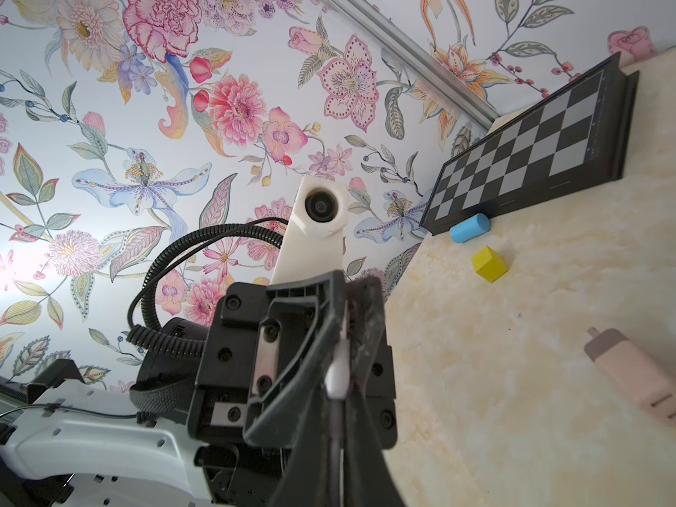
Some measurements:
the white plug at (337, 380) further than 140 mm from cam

No

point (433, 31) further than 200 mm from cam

Yes

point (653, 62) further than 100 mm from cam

Yes

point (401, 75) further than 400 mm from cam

Yes

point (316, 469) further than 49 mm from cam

Yes

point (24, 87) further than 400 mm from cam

Yes

